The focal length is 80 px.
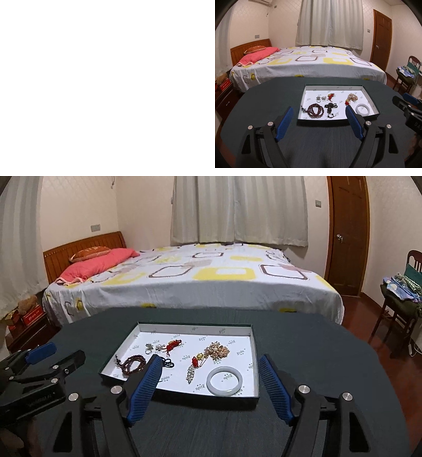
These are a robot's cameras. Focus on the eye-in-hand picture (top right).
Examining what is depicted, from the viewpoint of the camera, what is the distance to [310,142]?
0.657 ft

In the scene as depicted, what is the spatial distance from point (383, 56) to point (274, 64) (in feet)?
8.893

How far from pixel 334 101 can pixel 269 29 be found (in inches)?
95.86

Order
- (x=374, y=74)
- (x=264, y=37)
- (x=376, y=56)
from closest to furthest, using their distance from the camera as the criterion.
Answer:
(x=374, y=74) → (x=264, y=37) → (x=376, y=56)

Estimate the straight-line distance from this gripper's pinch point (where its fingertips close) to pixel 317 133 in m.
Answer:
0.156

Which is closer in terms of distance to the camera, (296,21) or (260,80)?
(260,80)

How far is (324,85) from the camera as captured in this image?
0.410 meters

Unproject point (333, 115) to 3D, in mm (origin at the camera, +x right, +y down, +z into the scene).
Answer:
(54, 111, 289)

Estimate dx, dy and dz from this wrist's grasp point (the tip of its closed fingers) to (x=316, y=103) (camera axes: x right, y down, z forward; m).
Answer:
(-0.015, 0.039, 0.199)

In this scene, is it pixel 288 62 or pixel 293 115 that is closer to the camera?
pixel 293 115

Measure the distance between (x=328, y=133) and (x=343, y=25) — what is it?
2017 mm

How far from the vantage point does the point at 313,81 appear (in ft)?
1.760

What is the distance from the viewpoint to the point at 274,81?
52.7cm

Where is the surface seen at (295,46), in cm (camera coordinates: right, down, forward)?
(-61.8, -101.9, 178.7)

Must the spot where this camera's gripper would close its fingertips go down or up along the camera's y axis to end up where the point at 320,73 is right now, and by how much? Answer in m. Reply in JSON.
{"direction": "up", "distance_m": 0.133}

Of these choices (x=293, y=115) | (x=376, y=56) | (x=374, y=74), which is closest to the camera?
(x=293, y=115)

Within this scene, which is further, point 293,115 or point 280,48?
point 280,48

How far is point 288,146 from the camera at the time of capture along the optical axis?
182 millimetres

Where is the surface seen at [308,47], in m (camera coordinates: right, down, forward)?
(-0.227, -0.795, 1.488)

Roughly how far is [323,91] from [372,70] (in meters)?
0.500

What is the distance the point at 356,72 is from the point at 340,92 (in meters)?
0.304

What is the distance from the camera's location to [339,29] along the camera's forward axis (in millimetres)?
1443

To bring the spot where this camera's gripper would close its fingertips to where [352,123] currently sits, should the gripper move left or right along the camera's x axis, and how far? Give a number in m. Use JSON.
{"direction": "right", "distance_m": 0.043}

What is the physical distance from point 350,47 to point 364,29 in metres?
0.734

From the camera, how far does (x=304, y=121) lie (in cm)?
24.1

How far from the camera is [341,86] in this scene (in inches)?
16.24

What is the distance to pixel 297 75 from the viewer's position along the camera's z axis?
2.017ft
